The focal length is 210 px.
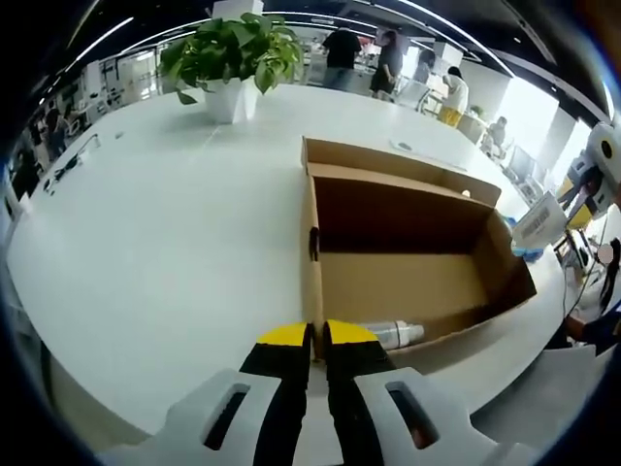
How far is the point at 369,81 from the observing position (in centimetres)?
225.2

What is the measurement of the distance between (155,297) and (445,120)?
365.6cm

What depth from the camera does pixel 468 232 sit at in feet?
0.856

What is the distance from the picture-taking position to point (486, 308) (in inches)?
8.42

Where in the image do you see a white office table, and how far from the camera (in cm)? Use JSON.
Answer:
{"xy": [165, 233], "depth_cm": 21.9}

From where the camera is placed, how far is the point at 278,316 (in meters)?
0.187

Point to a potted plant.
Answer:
[227, 58]

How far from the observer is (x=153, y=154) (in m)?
0.328

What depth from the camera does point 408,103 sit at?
2.093 metres

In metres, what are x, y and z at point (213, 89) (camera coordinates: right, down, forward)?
(-0.236, -0.320, 0.339)

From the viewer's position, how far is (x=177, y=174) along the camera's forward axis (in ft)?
0.967

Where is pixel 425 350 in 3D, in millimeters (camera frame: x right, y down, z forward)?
(117, 131, 173)

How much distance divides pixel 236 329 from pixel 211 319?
2.8 cm

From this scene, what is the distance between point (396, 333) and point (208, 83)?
54.7cm

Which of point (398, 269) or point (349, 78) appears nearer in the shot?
point (398, 269)

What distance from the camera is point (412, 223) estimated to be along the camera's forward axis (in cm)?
23.9

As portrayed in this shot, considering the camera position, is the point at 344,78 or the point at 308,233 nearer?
the point at 308,233

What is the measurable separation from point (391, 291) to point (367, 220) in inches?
3.40
